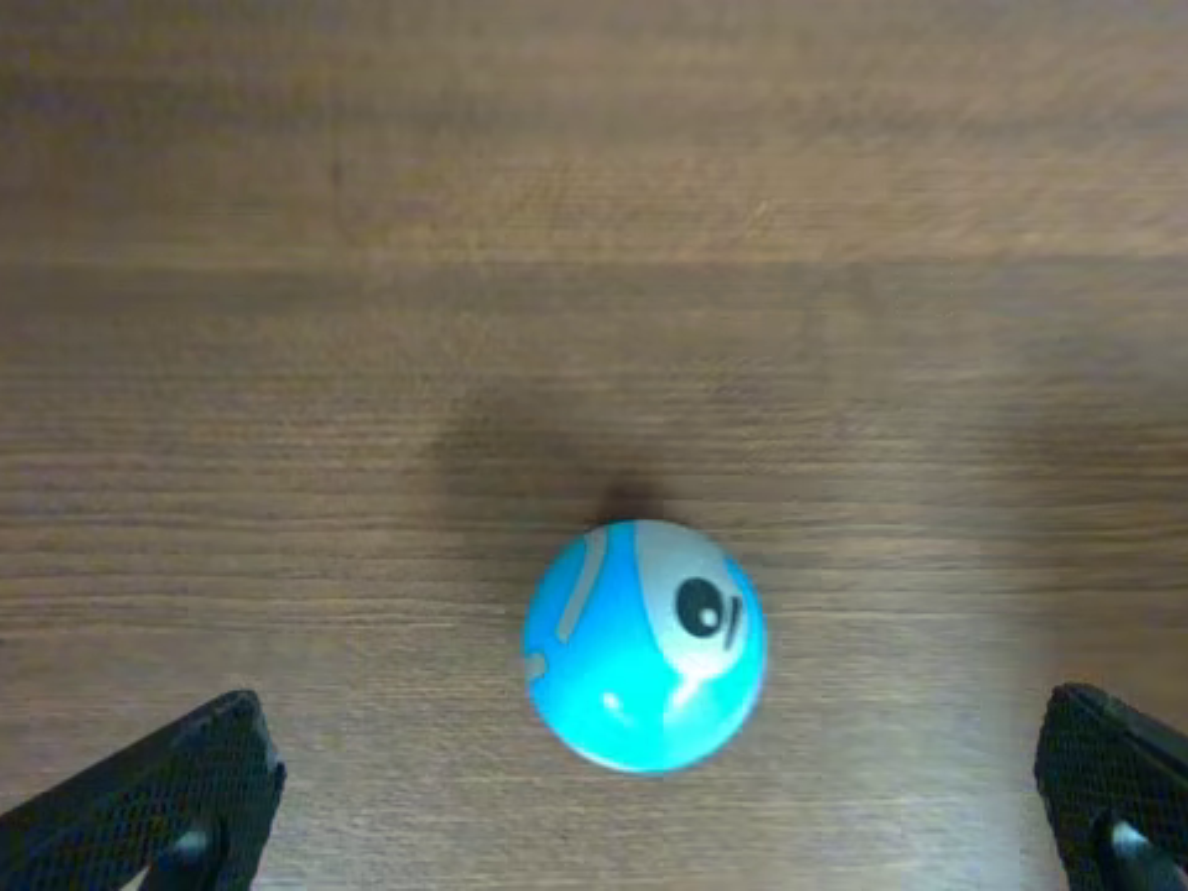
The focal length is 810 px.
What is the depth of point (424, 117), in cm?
24.0
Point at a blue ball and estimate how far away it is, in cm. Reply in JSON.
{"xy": [644, 642], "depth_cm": 17.8}
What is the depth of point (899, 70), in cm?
24.1
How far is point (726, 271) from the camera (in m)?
0.24
